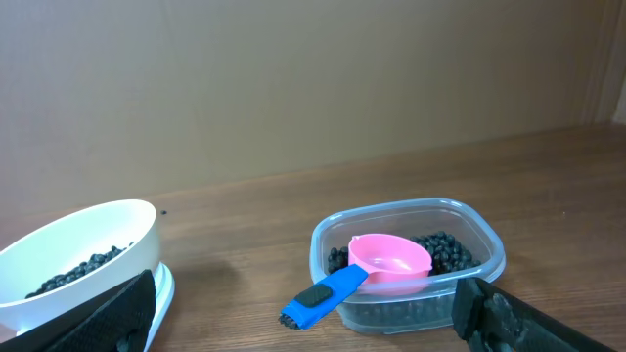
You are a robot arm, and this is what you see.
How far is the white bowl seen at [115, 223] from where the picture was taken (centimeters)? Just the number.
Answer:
40
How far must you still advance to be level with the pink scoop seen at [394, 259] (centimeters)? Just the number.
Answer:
17
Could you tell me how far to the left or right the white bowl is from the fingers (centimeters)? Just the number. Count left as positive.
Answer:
25
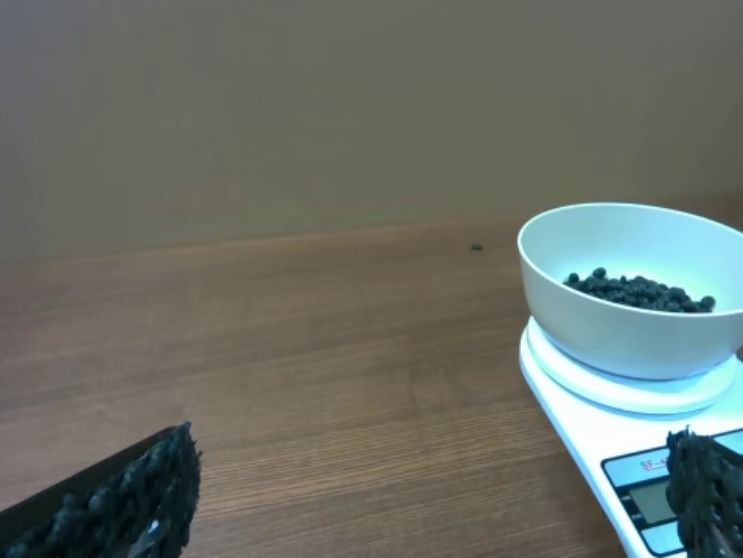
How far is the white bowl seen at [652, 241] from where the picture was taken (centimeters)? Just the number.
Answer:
40
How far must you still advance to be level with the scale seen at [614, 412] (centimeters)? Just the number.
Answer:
17
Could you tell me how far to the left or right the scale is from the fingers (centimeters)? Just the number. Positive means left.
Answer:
-11
